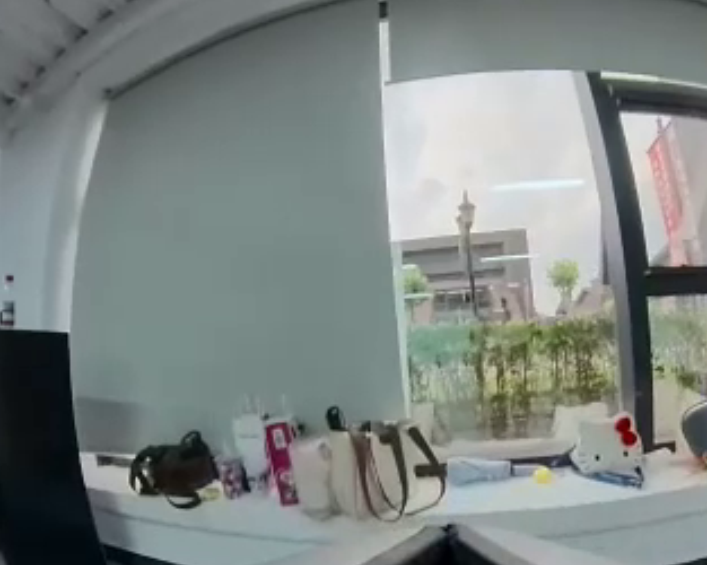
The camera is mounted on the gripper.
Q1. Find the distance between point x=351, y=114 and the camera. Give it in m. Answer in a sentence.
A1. From where the picture was taken, point x=351, y=114 is about 1.32 m away.

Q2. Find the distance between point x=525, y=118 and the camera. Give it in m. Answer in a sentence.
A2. From where the picture was taken, point x=525, y=118 is about 1.24 m away.

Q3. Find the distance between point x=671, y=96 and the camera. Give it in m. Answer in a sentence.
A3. From where the picture was taken, point x=671, y=96 is about 1.04 m away.

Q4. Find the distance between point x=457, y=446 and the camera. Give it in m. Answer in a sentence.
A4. From where the picture was taken, point x=457, y=446 is about 1.08 m away.

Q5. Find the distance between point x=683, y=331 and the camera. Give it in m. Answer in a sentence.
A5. From where the picture was taken, point x=683, y=331 is about 0.94 m away.

